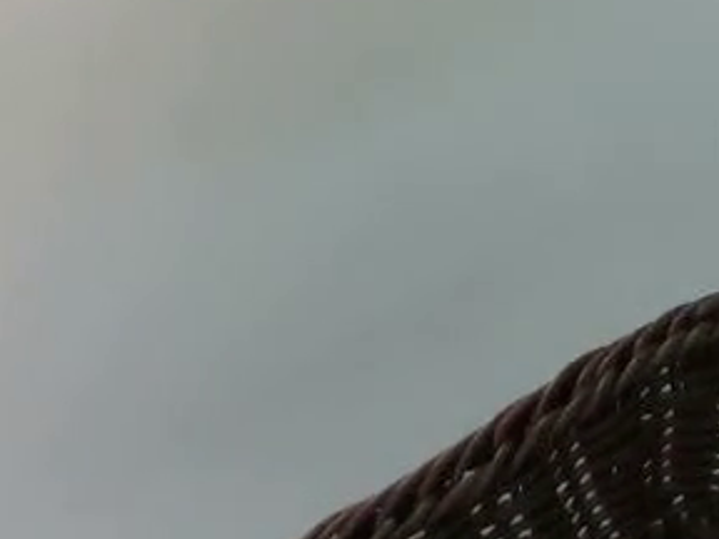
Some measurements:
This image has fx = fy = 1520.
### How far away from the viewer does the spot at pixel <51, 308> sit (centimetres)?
~48.6 centimetres.

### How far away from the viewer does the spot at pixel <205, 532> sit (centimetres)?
~43.8 centimetres.

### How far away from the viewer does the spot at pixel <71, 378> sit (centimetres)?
~47.2 centimetres.

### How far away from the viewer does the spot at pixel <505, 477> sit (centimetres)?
~37.2 centimetres.

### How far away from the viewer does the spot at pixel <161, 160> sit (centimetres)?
~50.9 centimetres.

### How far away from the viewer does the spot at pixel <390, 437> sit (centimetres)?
~44.5 centimetres.

